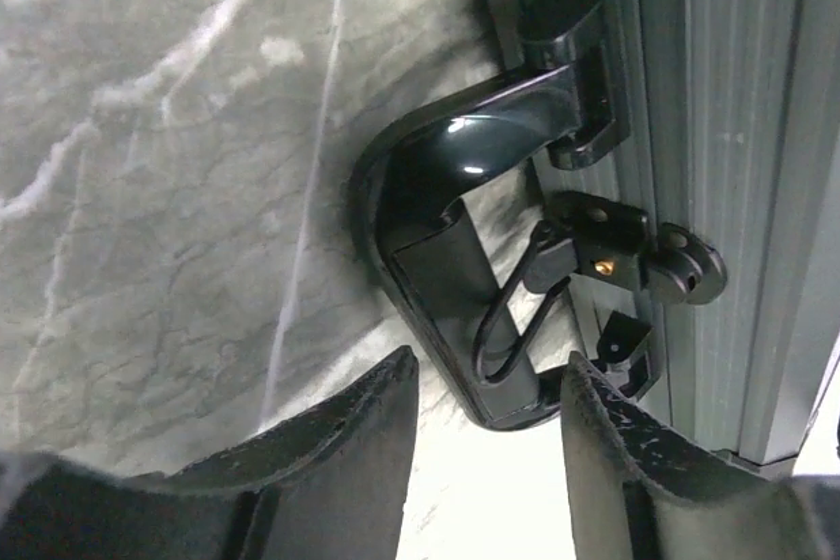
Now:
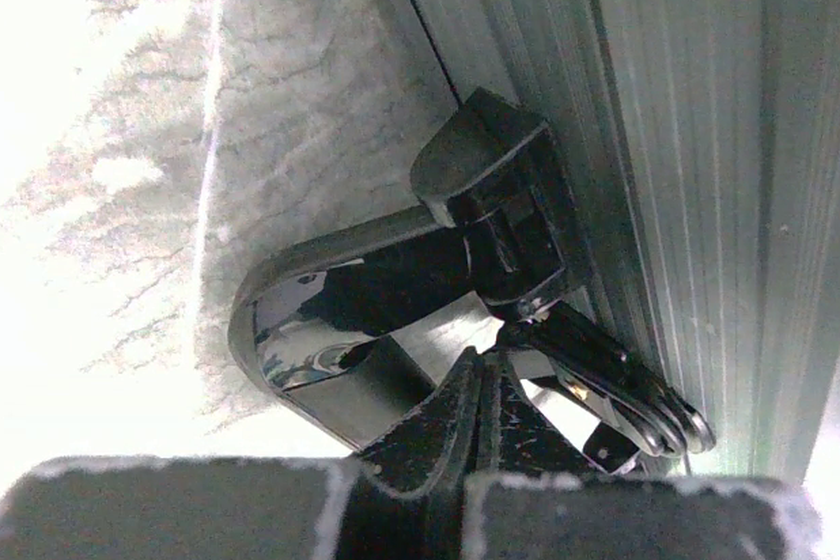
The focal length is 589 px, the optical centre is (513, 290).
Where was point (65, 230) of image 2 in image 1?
[237, 95]
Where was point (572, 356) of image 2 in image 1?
[597, 238]
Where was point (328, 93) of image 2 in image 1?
[410, 8]
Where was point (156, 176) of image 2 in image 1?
[299, 58]
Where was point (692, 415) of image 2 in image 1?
[710, 253]
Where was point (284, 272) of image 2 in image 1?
[414, 125]
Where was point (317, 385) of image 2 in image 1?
[421, 245]
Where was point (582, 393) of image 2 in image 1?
[609, 265]
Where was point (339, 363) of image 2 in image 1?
[441, 220]
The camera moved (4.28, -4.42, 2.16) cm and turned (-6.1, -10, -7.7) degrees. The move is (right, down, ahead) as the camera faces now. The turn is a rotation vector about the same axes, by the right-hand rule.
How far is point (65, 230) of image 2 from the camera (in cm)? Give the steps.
In image 1: (237, 95)
Lens distortion: small
Without the rotation = (237, 95) rotated by (6.1, 10, 7.7) degrees = (376, 8)
Shift in x = 376 − 65 = 311 px
Pixels from centre = 376 − 513 = -137 px
Depth = (focal length × move right − pixels from centre × move ahead) / shift = (589 × 4.28 − (-137) × 2.16) / 311 = (2520.92 − (-295.92)) / 311 = 2816.84 / 311 = 9.1 cm
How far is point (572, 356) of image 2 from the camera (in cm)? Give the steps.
In image 1: (597, 238)
Lens distortion: small
Without the rotation = (597, 238) rotated by (6.1, 10, 7.7) degrees = (719, 190)
Shift in y = 190 − 356 = -166 px
Pixels from centre = 190 − 290 = -100 px
Depth = (focal length × move down − pixels from centre × move ahead) / shift = (589 × (-4.42) − (-100) × 2.16) / (-166) = (-2603.38 − (-216)) / (-166) = -2387.38 / (-166) = 14.4 cm
